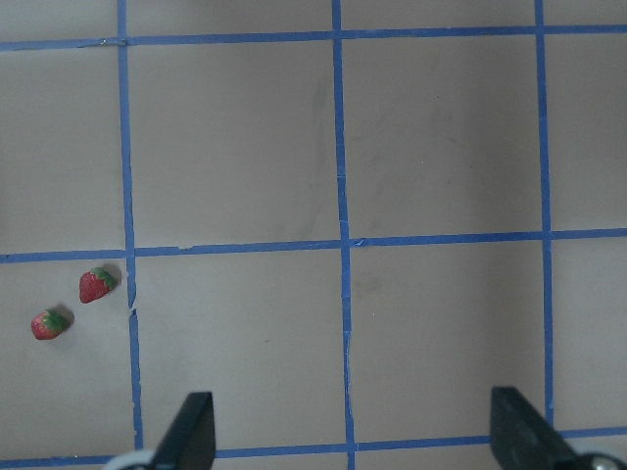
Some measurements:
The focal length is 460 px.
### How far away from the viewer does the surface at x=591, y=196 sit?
The surface at x=591, y=196 lies at roughly 0.527 m from the camera.

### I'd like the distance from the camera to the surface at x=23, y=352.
Seen from the camera, the surface at x=23, y=352 lies at a depth of 0.511 m.

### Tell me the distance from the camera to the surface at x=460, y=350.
The surface at x=460, y=350 lies at roughly 0.529 m from the camera.

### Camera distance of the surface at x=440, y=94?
From the viewpoint of this photo, the surface at x=440, y=94 is 0.517 m away.

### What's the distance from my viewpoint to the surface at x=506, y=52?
Looking through the camera, the surface at x=506, y=52 is about 0.518 m away.

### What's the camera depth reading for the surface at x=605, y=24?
The surface at x=605, y=24 lies at roughly 0.520 m from the camera.

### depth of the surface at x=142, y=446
The camera depth at the surface at x=142, y=446 is 0.520 m.

